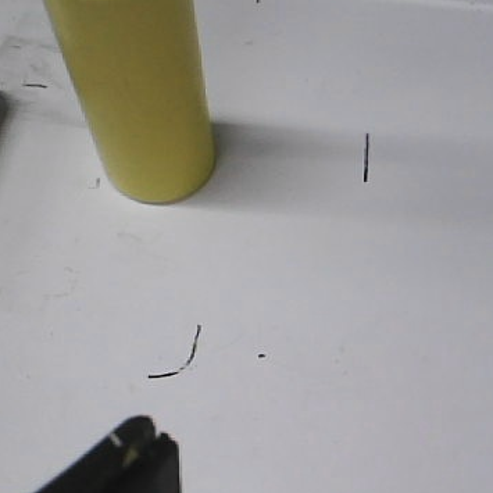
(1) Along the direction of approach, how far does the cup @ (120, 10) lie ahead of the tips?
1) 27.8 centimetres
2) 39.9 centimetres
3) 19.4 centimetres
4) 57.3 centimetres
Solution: 3
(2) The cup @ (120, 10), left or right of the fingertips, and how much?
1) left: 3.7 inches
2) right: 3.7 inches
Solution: 1
